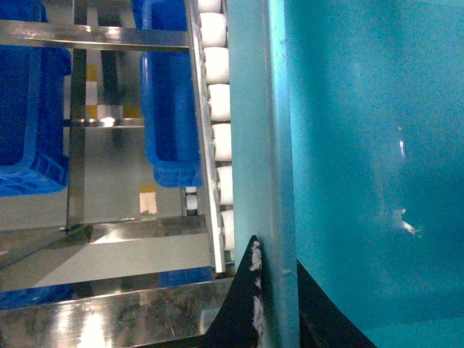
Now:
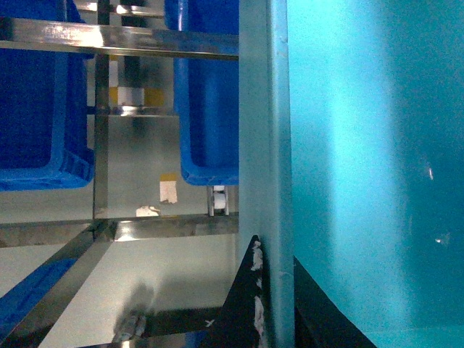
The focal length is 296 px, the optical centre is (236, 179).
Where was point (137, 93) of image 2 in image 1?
[116, 110]
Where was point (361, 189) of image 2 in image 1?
hidden
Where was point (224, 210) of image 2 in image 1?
[196, 211]
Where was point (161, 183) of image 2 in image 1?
[140, 194]
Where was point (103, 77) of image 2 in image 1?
[78, 93]
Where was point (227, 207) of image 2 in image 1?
[199, 208]
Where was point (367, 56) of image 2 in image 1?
hidden
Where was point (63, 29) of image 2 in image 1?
[23, 26]
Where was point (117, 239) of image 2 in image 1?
[92, 242]
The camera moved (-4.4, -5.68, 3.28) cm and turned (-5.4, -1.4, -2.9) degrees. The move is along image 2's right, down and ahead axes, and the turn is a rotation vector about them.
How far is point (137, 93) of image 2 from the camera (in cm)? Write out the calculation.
Same point in image 1: (116, 110)
Lens distortion: small
With the camera's turn undone = (116, 110) rotated by (5.4, 1.4, 2.9) degrees = (126, 75)
Parallax in y = 75 − 93 = -18 px
Pixels from centre = 75 − 179 = -104 px
Depth = (focal length × move down − pixels from centre × move ahead) ÷ parallax = (296 × (-5.68) − (-104) × 3.28) ÷ (-18) = (-1681.28 − (-341.12)) ÷ (-18) = -1340.16 ÷ (-18) = 74.5 cm
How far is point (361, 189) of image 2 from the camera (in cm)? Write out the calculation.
Same point in image 1: hidden, so can't triangulate
Estimated depth ≈ 17.6 cm
